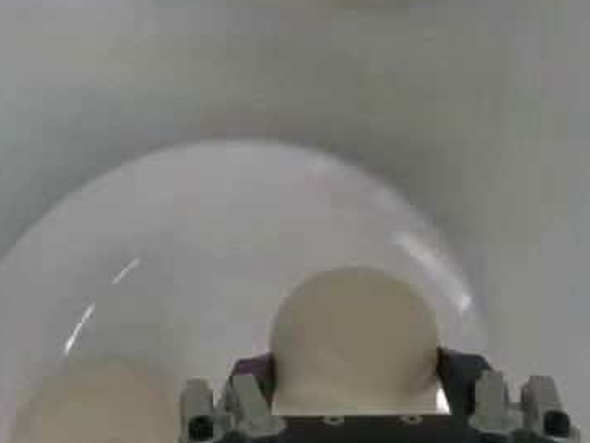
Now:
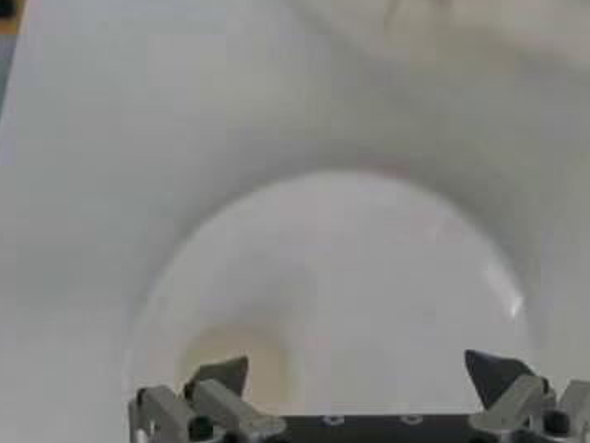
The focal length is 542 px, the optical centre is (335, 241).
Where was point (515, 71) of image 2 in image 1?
out of view
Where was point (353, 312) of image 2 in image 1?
[252, 320]
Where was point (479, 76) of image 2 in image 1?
[380, 8]
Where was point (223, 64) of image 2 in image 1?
[37, 20]
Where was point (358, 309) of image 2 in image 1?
[258, 315]
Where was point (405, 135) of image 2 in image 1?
[294, 90]
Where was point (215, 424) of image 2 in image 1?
on the gripper
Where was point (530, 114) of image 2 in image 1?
[449, 49]
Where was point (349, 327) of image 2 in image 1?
[250, 339]
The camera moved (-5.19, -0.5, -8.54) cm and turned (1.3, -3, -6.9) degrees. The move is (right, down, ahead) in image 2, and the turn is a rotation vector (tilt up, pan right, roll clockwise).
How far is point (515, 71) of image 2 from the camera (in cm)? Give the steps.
Same point in image 1: out of view, so can't triangulate
Depth by eye ≈ 45.0 cm
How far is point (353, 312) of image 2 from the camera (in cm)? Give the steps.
Same point in image 1: (252, 320)
Lens distortion: small
Without the rotation = (252, 320) rotated by (-1.3, 3, 6.9) degrees = (271, 323)
Disparity in x = 271 − 353 = -82 px
Pixels from centre = 271 − 335 = -64 px
Depth = (focal length × move right − pixels from centre × move ahead) / disparity = (542 × (-5.19) − (-64) × (-8.54)) / (-82) = (-2812.98 − 546.56) / (-82) = -3359.54 / (-82) = 41.0 cm
